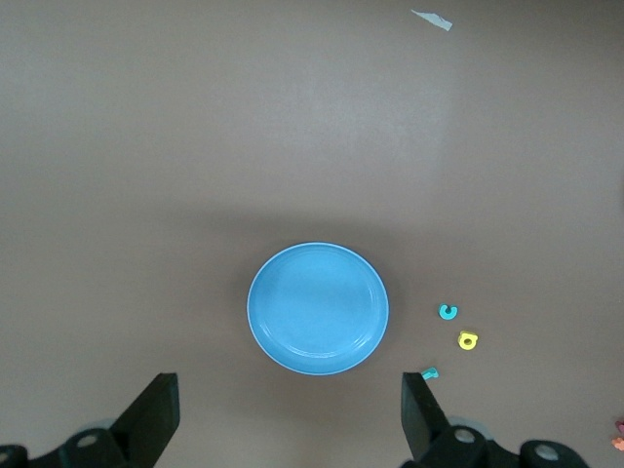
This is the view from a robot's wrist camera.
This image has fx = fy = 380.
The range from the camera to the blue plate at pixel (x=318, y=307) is 21.6 inches.
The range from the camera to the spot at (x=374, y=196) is 20.4 inches.
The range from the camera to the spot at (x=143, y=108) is 20.0 inches.
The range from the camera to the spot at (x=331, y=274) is 21.2 inches.
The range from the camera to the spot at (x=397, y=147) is 19.9 inches.
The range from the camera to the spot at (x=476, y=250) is 20.8 inches.
